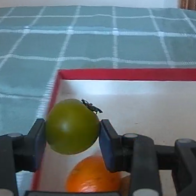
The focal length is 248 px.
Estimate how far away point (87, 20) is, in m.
0.545
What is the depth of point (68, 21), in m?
0.547
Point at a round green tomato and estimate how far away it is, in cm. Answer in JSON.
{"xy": [72, 131], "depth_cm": 13.4}
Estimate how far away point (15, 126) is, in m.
0.267
